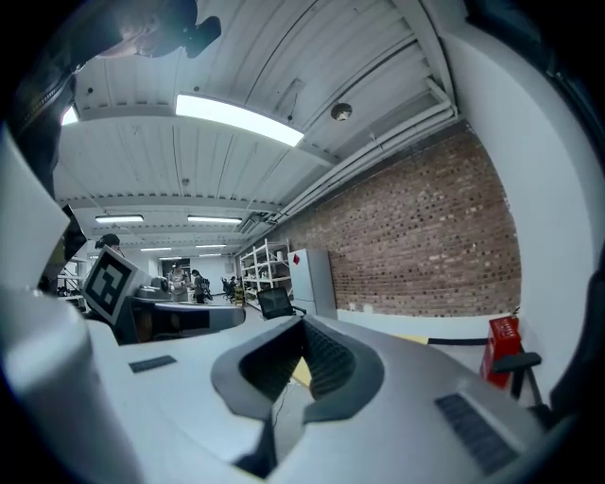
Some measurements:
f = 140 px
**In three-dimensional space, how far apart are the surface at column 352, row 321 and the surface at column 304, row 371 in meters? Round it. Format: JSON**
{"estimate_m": 1.9}

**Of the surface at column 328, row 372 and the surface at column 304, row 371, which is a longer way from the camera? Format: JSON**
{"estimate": "surface at column 304, row 371"}

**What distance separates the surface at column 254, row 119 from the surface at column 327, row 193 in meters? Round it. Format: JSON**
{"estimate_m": 1.8}

